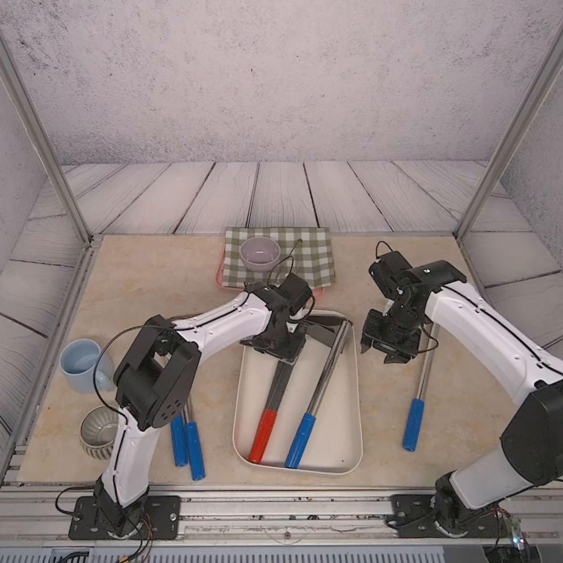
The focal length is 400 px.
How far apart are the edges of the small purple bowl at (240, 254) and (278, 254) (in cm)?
11.0
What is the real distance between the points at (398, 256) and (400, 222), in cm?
60.2
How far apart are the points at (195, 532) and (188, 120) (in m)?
0.90
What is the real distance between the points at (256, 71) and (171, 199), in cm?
44.7
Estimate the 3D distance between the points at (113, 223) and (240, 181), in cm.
43.0
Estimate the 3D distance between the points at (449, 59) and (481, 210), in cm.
47.8
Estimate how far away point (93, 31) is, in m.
0.84
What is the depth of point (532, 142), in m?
0.95
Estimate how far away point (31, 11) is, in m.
0.80
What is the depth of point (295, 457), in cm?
76.9
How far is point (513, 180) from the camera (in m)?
1.03
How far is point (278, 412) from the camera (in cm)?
85.4
